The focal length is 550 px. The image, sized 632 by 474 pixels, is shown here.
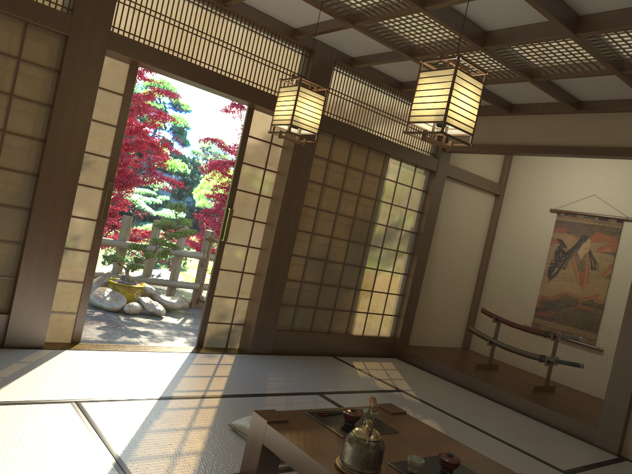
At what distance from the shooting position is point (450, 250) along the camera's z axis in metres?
6.86

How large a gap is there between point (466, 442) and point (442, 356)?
246 centimetres

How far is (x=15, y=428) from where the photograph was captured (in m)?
2.70

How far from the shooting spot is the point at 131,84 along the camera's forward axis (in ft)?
14.1

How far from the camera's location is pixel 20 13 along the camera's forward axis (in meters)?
3.60

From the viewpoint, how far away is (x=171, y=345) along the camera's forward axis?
17.1 feet

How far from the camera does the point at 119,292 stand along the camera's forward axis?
6243 millimetres

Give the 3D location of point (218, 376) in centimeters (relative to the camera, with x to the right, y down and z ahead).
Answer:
(-75, 108, 424)

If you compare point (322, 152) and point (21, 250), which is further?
point (322, 152)

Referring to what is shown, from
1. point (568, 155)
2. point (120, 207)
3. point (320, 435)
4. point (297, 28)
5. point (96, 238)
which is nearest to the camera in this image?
point (320, 435)

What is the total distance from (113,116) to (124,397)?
214 cm

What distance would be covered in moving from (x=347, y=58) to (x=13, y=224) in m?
3.28

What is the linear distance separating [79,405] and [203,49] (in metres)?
2.89

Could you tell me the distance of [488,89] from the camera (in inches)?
213

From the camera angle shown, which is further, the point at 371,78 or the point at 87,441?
the point at 371,78

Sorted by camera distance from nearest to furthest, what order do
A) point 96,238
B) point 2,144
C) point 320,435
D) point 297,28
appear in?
point 320,435 → point 2,144 → point 96,238 → point 297,28

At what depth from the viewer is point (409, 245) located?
21.0 feet

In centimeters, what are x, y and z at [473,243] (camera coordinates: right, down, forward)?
(205, 8, 713)

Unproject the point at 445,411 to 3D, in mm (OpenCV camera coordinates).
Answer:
(1098, 1478, 4624)

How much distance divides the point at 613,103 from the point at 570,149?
532mm

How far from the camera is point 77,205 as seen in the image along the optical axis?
4187 mm

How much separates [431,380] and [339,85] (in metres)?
3.14

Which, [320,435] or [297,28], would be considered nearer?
[320,435]
